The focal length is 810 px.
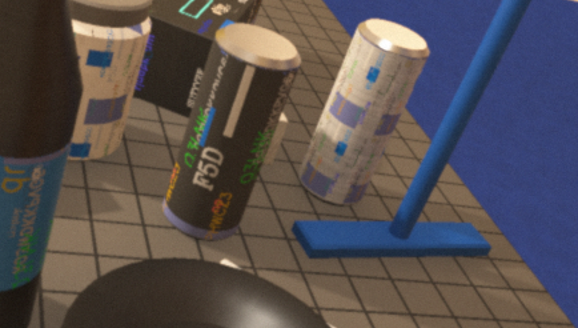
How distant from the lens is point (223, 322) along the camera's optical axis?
45.6 cm

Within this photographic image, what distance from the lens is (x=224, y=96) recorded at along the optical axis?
18.49 inches

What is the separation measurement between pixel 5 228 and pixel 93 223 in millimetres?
151

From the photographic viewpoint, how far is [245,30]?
48.5 cm

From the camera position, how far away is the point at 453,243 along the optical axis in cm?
60.4

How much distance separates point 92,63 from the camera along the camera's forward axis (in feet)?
1.652

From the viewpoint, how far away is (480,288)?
0.587 metres

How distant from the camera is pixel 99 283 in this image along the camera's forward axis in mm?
426

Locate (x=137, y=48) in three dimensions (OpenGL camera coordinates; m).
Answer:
(-0.098, 0.075, -0.522)

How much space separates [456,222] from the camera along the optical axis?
25.94 inches

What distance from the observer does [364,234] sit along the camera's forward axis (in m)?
0.573

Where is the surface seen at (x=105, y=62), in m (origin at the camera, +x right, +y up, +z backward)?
(-0.116, 0.064, -0.507)

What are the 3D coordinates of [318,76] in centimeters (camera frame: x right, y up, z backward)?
(3.0, 8.8, -81.9)
